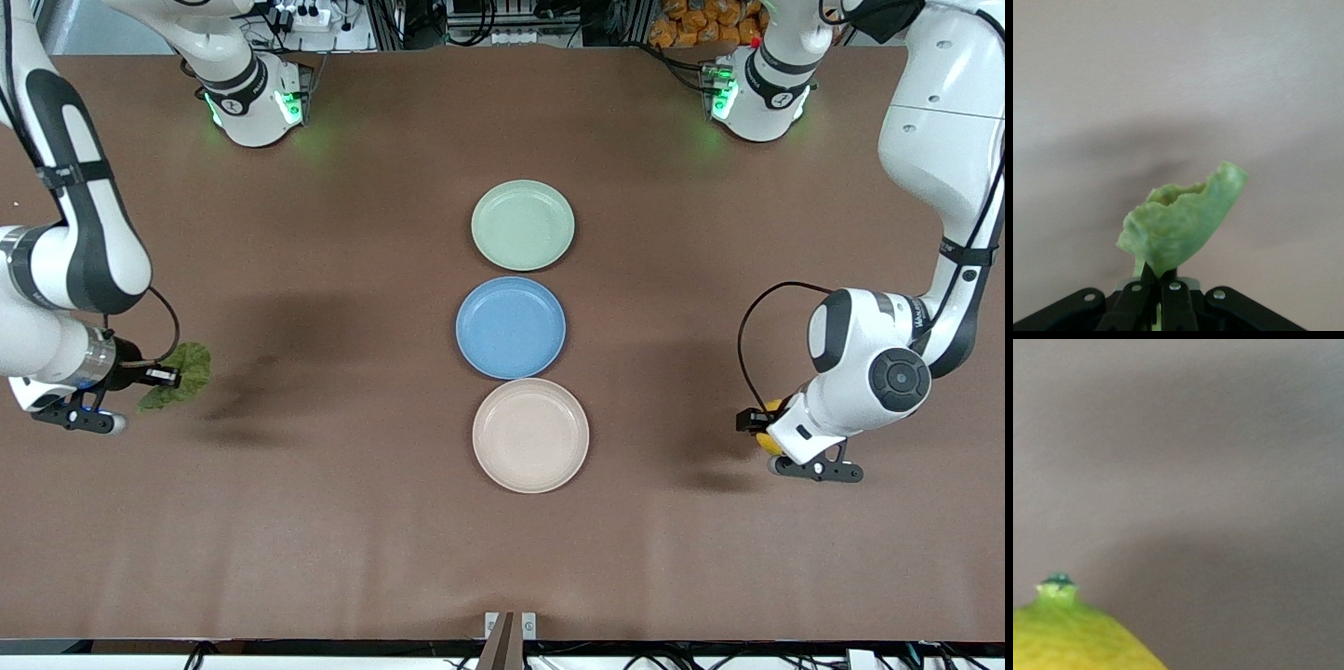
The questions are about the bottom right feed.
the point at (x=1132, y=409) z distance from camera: 18.6 centimeters.
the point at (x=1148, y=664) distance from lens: 11.7 centimeters.
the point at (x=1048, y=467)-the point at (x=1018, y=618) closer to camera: The point at (x=1018, y=618).
